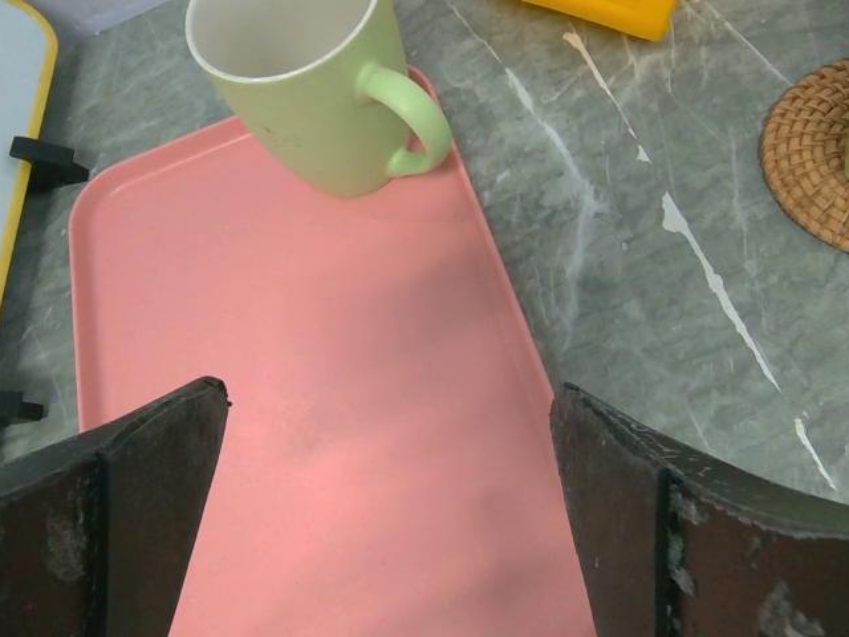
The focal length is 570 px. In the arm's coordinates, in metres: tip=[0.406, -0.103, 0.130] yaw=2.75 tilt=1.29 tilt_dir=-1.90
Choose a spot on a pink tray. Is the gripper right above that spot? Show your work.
Pink tray: pixel (384, 530)
Spot straight below the gripper: (447, 458)
Gap right in the picture ≈ -0.028 m
Gap up in the picture ≈ -0.030 m
Picture right, in the arm's axes = (cos(yaw), sin(yaw)) = (cos(2.75), sin(2.75)) = (-0.924, 0.382)
Picture up, in the arm's axes = (-sin(yaw), cos(yaw)) = (-0.382, -0.924)
Move = gap right × picture right + gap up × picture up = -0.028 × (-0.924, 0.382) + (-0.030) × (-0.382, -0.924) = (0.037, 0.017) m
Target = tip + move = (0.406, -0.103) + (0.037, 0.017) = (0.443, -0.086) m
Distance to move = √(0.037² + 0.017²) = 0.041 m
Lined up (within 0.02 m)? 0.041 ≥ 0.02, so no
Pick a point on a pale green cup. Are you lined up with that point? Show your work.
Pale green cup: pixel (313, 39)
Spot straight below the gripper: (447, 458)
Gap right in the picture ≈ -0.052 m
Gap up in the picture ≈ 0.185 m
Picture right, in the arm's axes = (cos(yaw), sin(yaw)) = (cos(2.75), sin(2.75)) = (-0.924, 0.382)
Picture up, in the arm's axes = (-sin(yaw), cos(yaw)) = (-0.382, -0.924)
Move = gap right × picture right + gap up × picture up = -0.052 × (-0.924, 0.382) + 0.185 × (-0.382, -0.924) = (-0.023, -0.191) m
Target = tip + move = (0.406, -0.103) + (-0.023, -0.191) = (0.383, -0.294) m
Distance to move = √((-0.023)² + (-0.191)²) = 0.192 m
Lined up (within 0.02 m)? 0.192 ≥ 0.02, so no
